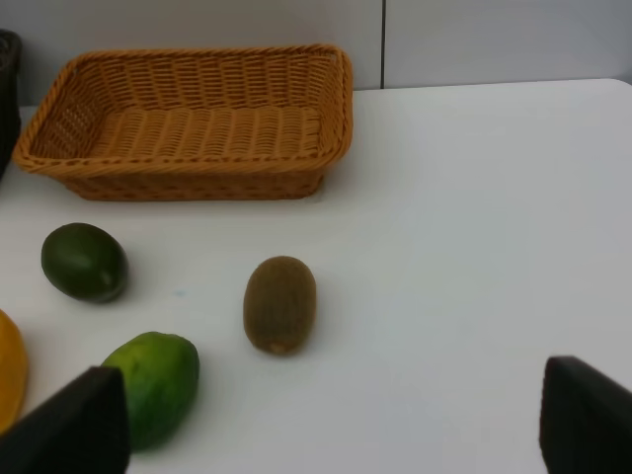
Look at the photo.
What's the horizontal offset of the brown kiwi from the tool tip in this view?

1.1in left

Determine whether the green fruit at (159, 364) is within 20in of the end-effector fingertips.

Yep

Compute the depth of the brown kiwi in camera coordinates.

16.8in

